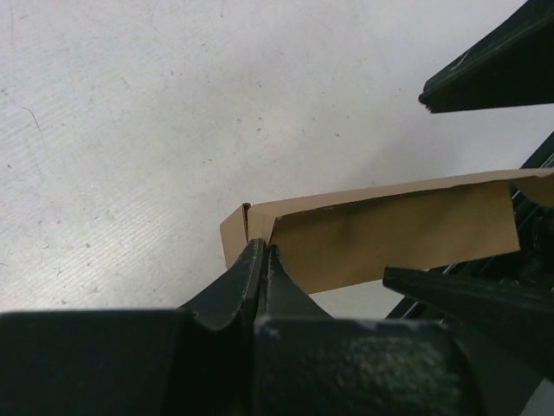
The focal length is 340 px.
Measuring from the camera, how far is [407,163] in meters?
0.32

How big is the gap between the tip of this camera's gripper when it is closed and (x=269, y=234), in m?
0.008

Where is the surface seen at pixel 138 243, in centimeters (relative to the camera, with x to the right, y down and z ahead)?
(-9.8, 2.3, 24.3)

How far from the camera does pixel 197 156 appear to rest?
0.867 feet

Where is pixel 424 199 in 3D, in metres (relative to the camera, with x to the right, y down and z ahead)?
(0.084, -0.007, 0.191)

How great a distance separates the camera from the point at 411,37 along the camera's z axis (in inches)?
13.43

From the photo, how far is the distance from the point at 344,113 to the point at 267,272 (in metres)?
0.24

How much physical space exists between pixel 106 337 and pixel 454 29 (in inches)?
17.26

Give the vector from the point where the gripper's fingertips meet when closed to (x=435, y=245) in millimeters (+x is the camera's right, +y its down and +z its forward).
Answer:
(96, 2, 42)

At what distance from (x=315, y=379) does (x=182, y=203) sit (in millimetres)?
239

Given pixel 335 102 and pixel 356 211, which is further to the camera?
pixel 335 102

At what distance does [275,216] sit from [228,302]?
0.07 m

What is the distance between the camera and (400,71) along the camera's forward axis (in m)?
0.33

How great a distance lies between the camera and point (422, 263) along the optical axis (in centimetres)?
19.0

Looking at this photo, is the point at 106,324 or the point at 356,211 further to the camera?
the point at 356,211

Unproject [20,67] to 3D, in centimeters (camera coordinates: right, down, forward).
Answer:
(-18.1, -10.3, 23.9)

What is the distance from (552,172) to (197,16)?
278 millimetres

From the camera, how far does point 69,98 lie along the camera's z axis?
0.803 feet

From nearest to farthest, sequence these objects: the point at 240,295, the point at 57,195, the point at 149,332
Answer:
the point at 149,332
the point at 240,295
the point at 57,195

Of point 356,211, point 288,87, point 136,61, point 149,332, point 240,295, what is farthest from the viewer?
point 288,87

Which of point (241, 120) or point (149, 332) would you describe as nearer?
point (149, 332)

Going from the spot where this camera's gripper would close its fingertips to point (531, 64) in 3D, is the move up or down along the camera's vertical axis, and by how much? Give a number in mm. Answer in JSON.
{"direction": "up", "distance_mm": 61}

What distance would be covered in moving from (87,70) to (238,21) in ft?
0.42

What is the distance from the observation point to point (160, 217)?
0.25 metres

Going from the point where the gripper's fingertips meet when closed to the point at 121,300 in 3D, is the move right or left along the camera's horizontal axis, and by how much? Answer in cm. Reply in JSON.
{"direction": "left", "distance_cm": 10.1}

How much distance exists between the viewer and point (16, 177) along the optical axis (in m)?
0.23

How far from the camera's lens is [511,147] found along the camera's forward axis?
0.36 meters
